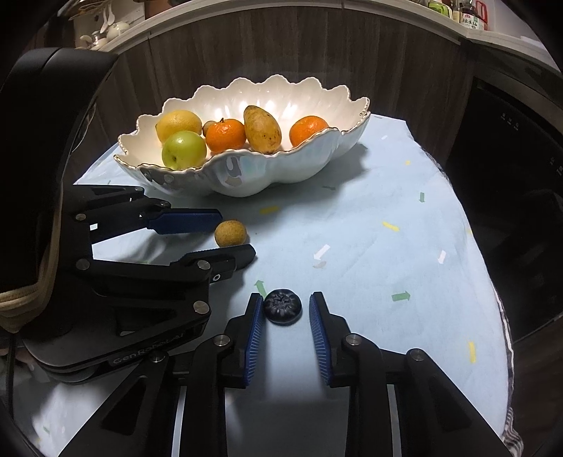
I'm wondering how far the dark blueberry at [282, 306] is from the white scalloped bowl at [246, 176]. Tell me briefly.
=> Straight line: 8.3 cm.
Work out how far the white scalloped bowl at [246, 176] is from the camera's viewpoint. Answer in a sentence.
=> It's roughly 13.4 cm from the lens.
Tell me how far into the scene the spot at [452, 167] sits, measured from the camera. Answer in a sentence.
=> The spot at [452, 167] sits about 51.0 cm away.
